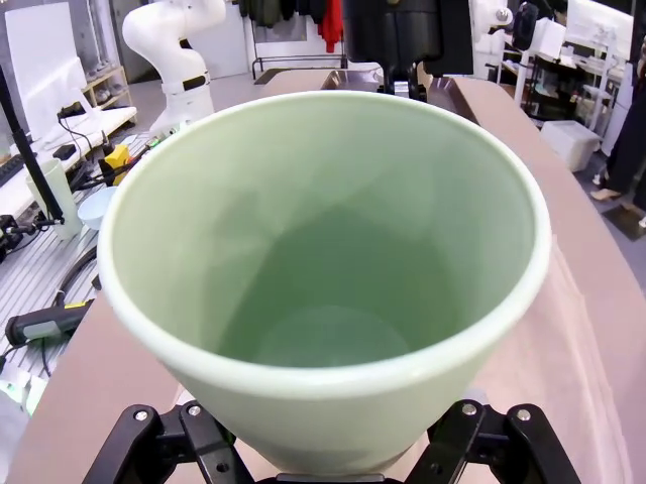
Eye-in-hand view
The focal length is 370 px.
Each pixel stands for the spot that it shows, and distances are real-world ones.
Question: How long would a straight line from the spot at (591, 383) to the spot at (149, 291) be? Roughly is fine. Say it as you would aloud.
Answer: Thirty-two centimetres

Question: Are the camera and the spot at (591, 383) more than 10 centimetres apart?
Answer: Yes

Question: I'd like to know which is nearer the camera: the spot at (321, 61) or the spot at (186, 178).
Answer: The spot at (186, 178)

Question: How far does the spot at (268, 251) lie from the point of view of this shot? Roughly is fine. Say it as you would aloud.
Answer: Fourteen centimetres

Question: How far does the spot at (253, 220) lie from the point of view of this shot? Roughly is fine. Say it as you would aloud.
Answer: Thirteen centimetres

